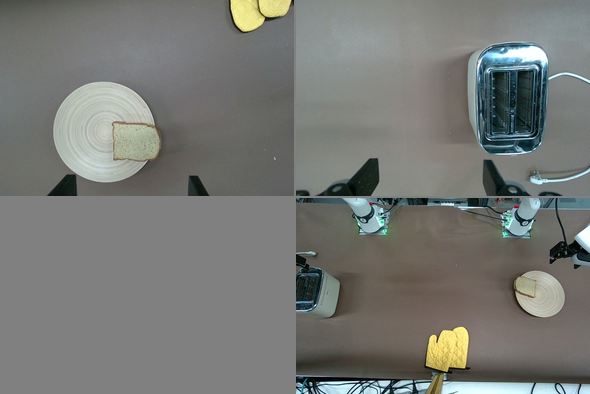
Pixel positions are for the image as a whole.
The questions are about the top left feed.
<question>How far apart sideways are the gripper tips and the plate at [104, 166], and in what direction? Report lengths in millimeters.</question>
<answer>left: 114 millimeters</answer>
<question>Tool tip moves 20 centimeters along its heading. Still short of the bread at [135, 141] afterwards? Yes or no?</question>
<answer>yes</answer>
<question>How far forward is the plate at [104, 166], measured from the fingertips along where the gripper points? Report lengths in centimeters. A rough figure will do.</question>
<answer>40 centimeters</answer>
